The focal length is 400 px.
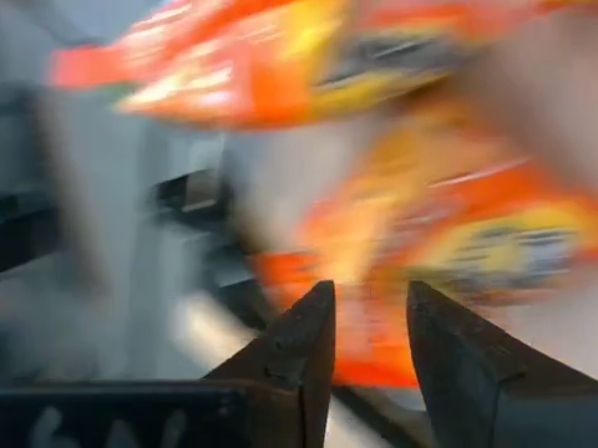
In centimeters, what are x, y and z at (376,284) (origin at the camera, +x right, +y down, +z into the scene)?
(2.9, 2.3, 15.0)

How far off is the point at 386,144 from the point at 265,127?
6.3 cm

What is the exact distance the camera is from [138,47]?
0.128m

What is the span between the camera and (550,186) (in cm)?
15.2

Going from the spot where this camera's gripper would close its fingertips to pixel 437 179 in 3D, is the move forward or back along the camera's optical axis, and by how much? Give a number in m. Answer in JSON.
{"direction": "forward", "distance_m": 0.042}

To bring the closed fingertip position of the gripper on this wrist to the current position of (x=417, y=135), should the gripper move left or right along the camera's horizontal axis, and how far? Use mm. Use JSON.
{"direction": "right", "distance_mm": 27}

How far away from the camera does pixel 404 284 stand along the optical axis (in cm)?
15.1

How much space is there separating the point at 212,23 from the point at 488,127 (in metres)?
0.114

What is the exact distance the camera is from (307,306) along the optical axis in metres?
0.087

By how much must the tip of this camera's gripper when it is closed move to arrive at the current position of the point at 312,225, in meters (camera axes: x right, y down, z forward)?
(-0.014, -0.019, 0.060)

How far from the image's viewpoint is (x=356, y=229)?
15.3 cm

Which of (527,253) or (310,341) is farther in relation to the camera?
(527,253)

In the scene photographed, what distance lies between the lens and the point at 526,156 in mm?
169

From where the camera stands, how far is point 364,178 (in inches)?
6.29

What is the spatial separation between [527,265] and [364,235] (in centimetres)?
6.8

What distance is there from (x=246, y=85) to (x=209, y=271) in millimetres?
240

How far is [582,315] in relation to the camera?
0.587 ft

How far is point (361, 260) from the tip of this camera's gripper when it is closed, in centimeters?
4.2

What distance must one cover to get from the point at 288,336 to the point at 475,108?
0.149 meters

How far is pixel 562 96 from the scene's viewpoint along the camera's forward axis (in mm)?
153

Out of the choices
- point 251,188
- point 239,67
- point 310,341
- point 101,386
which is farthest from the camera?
point 251,188

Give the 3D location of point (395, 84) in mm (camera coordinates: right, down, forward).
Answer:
(30, -43, 123)

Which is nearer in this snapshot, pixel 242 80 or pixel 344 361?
pixel 242 80

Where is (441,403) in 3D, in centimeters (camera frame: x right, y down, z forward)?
(2.8, 3.6, 7.7)

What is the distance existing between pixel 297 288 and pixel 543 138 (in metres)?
0.122

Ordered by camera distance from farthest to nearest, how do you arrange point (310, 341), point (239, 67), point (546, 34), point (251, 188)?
point (251, 188) > point (546, 34) > point (239, 67) > point (310, 341)

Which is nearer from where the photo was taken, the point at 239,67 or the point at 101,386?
the point at 101,386
